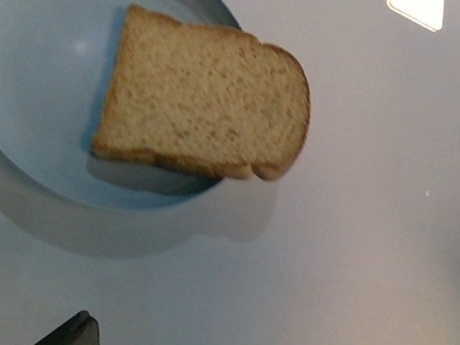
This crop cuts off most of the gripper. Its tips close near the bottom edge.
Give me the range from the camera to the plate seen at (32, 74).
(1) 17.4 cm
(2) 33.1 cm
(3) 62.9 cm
2
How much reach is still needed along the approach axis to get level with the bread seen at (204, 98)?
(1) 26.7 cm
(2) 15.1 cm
1
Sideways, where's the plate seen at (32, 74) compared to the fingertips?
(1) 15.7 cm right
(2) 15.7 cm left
2
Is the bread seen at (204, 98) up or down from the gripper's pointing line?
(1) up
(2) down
2
